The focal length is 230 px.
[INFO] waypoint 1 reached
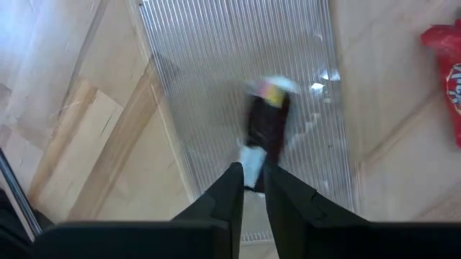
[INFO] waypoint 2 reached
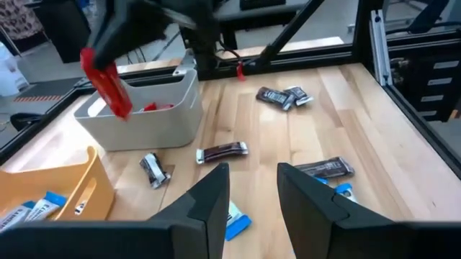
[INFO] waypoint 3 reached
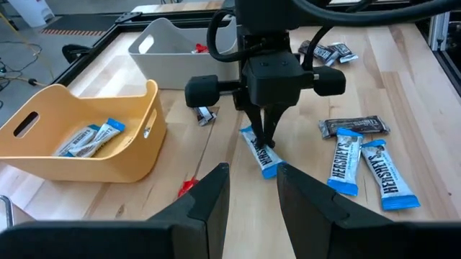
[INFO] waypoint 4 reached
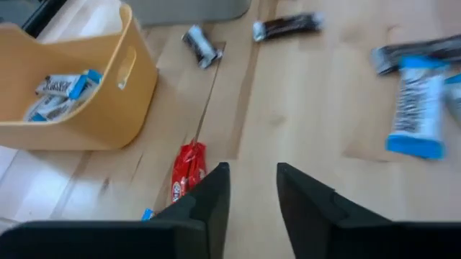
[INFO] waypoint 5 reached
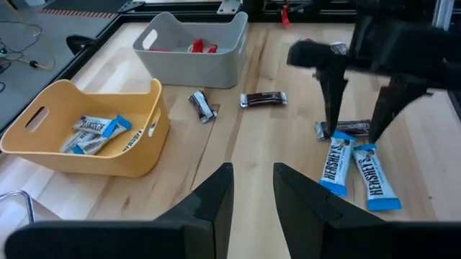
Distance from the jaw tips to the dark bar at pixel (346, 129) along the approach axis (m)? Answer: 0.223
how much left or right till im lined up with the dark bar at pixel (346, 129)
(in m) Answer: 0.154 to the right
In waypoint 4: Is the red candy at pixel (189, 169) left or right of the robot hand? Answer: left
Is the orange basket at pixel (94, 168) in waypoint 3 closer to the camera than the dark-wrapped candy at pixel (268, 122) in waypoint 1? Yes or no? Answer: No.
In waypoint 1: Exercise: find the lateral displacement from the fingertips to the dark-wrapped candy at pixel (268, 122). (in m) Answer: 0.014 to the right
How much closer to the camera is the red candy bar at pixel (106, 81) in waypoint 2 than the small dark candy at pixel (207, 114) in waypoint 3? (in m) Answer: 0.127
